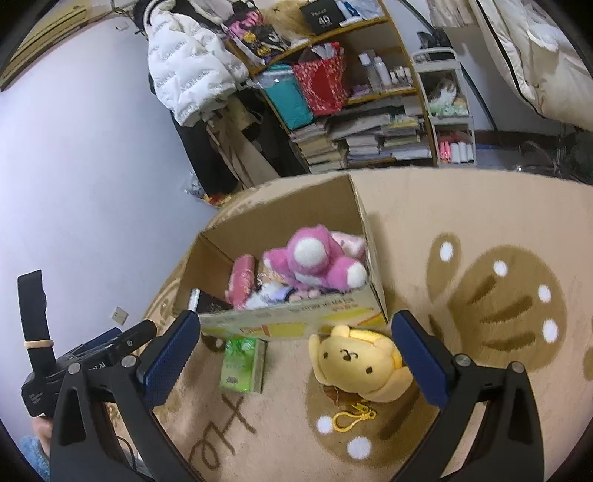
How distant is the pink plush bear at pixel 315,260 from the green tissue pack at pixel 243,363? Reply in plain English.

distance from the green tissue pack at pixel 243,363 to the pink plush bear at pixel 315,260 is roughly 18.9 cm

How distant is pixel 156,192 from the yellow clip at pixel 352,415? Reply in plain English.

distance from the yellow clip at pixel 352,415 to pixel 156,192 is roughly 138.8 cm

How distant is the yellow bear plush at pixel 360,367 from the open cardboard box at pixel 293,326? Reply in plain English.

distance from the open cardboard box at pixel 293,326 to the yellow bear plush at pixel 360,367 is roughly 8.4 cm

How distant is pixel 245,151 from pixel 136,327? Reply in plain English.

distance from pixel 136,327 to pixel 245,151 is roughly 114.0 cm

How distant is pixel 191,419 from pixel 341,196? Reply in plain English.

distance from pixel 341,196 to pixel 191,419 is roughly 40.0 cm

How distant is pixel 476,251 from pixel 318,138? Reply in plain English.

distance from pixel 318,138 to pixel 476,251 is roughly 98.2 cm

i need the depth for the yellow bear plush at pixel 360,367
Reply in plain English.

From the viewpoint of this photo, the yellow bear plush at pixel 360,367 is 18.3 cm away.

what depth is the green tissue pack at pixel 243,363 at
Reply in plain English.

The camera sees the green tissue pack at pixel 243,363 at a depth of 25.7 cm.

